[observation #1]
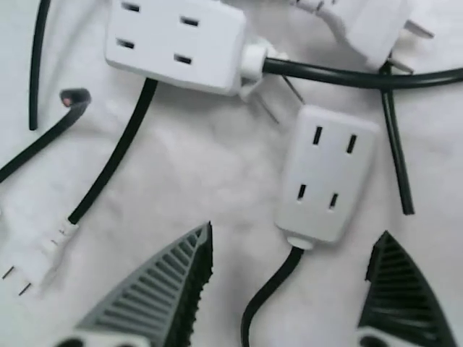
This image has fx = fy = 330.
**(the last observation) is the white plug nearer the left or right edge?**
right

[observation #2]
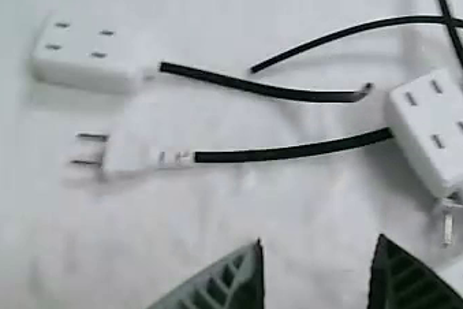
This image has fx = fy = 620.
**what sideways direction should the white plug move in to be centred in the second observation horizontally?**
right

